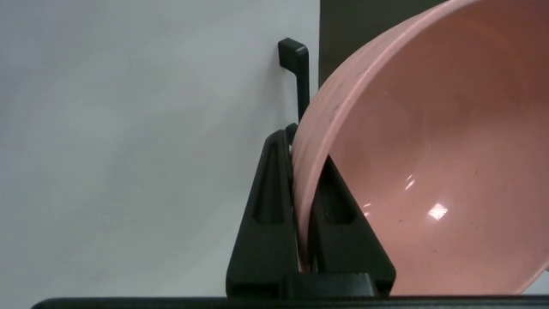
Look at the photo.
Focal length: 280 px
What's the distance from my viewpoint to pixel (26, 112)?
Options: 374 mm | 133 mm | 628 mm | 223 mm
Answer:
133 mm
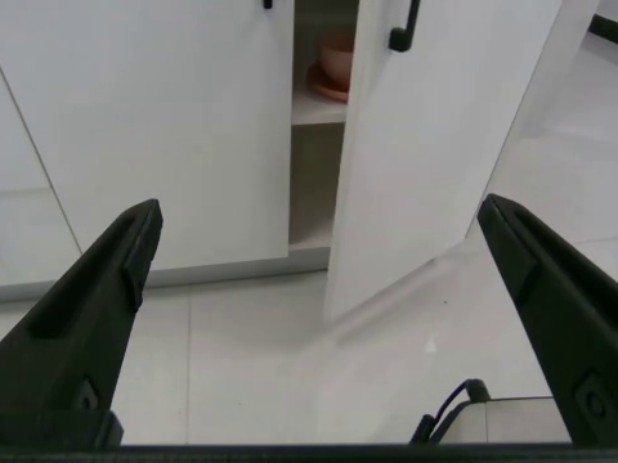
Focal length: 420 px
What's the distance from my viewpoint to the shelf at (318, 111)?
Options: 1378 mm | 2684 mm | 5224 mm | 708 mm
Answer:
708 mm
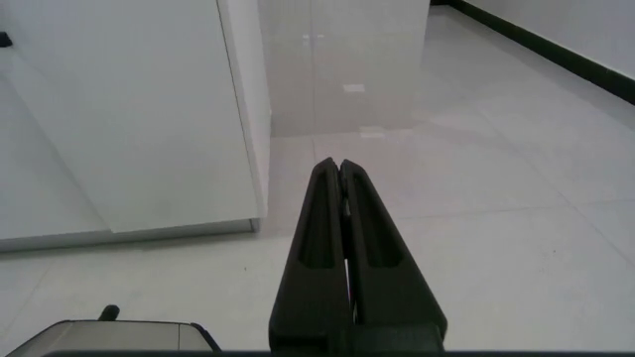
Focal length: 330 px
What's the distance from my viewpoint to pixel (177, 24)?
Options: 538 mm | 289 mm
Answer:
538 mm
